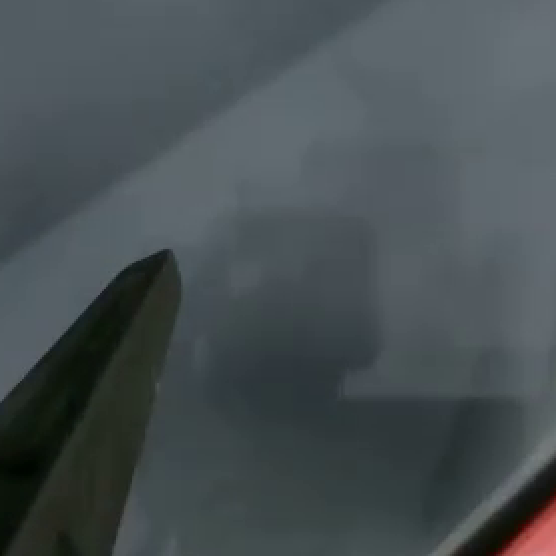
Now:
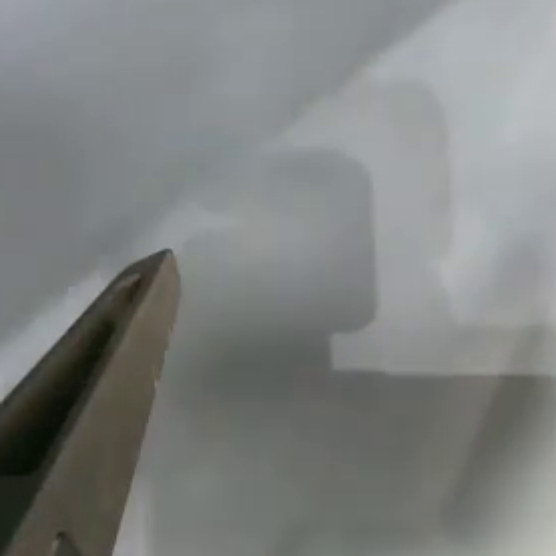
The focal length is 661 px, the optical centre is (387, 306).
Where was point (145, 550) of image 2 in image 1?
[201, 381]
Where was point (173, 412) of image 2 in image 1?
[227, 270]
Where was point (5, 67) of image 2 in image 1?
out of view
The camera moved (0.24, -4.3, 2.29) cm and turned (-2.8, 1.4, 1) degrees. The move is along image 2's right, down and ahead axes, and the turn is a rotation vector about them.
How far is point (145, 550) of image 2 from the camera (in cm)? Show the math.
Match in image 1: (201, 381)
Lens distortion: small
With the camera's turn undone = (201, 381) rotated by (2.8, -1.4, -1) degrees = (185, 352)
Shift in y = 352 - 550 = -198 px
Pixels from centre = 352 - 306 = 46 px
Depth = (focal length · move down - pixels from centre · move ahead) / shift = (661 · (-4.3) - 46 · 2.29) / (-198) = (-2842.3 - 105.34) / (-198) = -2947.64 / (-198) = 14.9 cm
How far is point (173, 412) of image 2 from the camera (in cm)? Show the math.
Match in image 1: (227, 270)
Lens distortion: small
With the camera's turn undone = (227, 270) rotated by (2.8, -1.4, -1) degrees = (208, 240)
Shift in y = 240 - 412 = -172 px
Pixels from centre = 240 - 306 = -66 px
Depth = (focal length · move down - pixels from centre · move ahead) / shift = (661 · (-4.3) - (-66) · 2.29) / (-172) = (-2842.3 - (-151.14)) / (-172) = -2691.16 / (-172) = 15.6 cm
